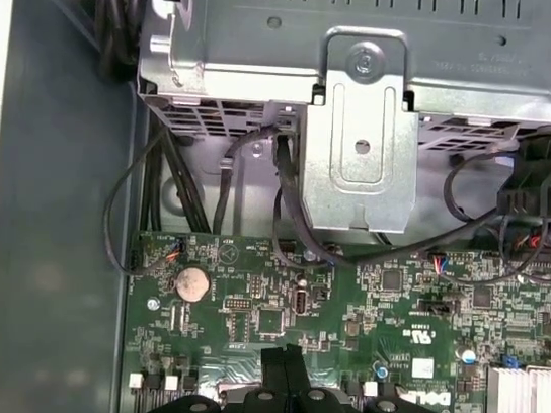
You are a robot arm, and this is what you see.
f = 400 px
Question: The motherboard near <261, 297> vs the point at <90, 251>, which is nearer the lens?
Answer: point at <90, 251>

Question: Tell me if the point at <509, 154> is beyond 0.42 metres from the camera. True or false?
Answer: False.

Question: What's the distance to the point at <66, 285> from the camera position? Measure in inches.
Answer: 6.6

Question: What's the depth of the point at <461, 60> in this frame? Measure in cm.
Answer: 17.5

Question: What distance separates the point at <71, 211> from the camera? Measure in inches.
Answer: 6.6

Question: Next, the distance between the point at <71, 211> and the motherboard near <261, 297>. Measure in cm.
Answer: 12.5

